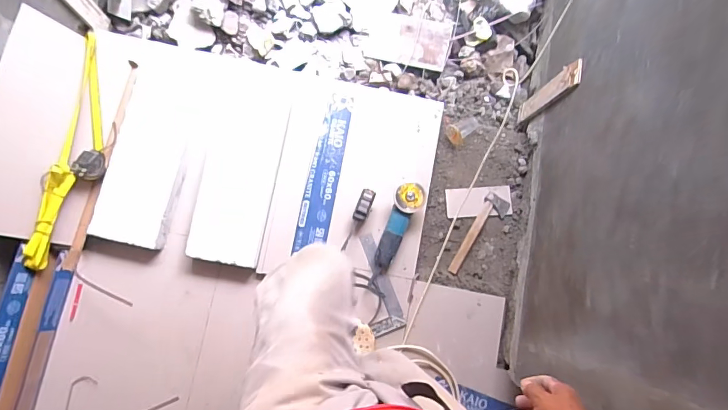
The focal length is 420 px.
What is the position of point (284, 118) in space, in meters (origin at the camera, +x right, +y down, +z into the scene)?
(-0.253, -0.276, 1.327)

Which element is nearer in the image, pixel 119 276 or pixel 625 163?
pixel 625 163

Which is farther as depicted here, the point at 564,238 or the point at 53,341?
the point at 53,341

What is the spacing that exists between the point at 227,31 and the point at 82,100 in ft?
1.617

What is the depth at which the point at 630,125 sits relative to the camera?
33.67 inches

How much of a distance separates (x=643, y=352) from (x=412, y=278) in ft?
2.178

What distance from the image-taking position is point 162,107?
1.269 metres

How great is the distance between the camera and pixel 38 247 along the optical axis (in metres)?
1.128

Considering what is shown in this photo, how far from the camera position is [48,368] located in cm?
118.4

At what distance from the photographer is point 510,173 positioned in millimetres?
1365

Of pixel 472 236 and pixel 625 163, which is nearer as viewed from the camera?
pixel 625 163

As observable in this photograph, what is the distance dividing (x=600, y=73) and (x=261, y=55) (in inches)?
40.19

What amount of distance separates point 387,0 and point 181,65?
0.717 meters

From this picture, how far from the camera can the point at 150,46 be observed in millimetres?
1349

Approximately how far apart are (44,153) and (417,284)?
1.122 meters

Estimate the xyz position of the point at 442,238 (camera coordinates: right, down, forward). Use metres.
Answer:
(0.250, 0.107, 1.325)

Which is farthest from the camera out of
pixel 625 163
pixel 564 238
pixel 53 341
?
pixel 53 341

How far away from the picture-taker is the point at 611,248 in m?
0.838

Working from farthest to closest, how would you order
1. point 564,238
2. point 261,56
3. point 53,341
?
point 261,56 → point 53,341 → point 564,238

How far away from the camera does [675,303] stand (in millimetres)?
653

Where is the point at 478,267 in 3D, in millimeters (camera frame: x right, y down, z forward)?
(365, 198, 1331)

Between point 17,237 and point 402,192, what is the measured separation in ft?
3.523

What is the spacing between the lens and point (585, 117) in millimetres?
1031
